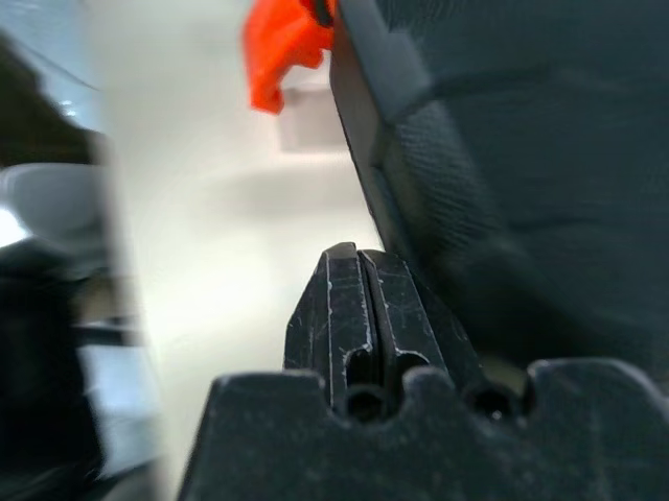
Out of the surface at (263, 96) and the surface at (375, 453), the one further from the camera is the surface at (263, 96).
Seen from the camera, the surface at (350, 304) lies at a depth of 6.8 cm.
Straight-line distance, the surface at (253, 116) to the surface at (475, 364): 13.0 cm.
